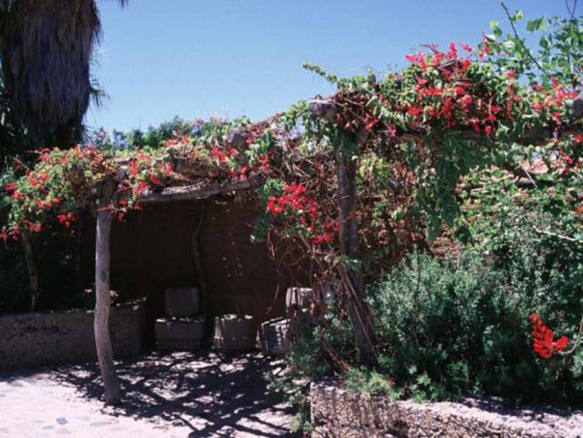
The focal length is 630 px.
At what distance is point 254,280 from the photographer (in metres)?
8.54

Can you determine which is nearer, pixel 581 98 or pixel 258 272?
pixel 581 98

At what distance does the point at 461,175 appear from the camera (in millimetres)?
3884

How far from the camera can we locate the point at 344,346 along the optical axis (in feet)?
15.8

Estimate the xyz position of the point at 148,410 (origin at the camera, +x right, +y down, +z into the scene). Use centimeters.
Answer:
(-133, 179, 586)

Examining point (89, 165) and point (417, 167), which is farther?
point (89, 165)

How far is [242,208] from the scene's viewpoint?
8605 mm

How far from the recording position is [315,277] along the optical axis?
16.2ft

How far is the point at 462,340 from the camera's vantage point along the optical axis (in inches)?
172

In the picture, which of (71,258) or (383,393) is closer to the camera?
(383,393)

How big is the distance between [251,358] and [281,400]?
1.81 m

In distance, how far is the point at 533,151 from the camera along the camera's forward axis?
13.8ft

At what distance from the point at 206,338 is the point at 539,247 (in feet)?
17.2

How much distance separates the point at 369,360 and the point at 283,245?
337 centimetres

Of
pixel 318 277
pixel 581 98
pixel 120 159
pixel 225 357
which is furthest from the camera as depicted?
pixel 225 357

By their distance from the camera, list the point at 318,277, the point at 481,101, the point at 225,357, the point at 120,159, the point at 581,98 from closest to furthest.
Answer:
the point at 581,98 → the point at 481,101 → the point at 318,277 → the point at 120,159 → the point at 225,357

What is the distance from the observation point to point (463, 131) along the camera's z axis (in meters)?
3.76

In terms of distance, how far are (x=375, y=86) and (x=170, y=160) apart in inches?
84.0

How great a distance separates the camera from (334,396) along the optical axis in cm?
430

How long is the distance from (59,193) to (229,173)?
196cm

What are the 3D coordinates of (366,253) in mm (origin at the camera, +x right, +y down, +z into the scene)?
(600, 273, 5024)

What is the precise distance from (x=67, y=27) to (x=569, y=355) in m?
8.16

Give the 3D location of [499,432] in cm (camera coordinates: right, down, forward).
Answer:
(119, 123, 362)
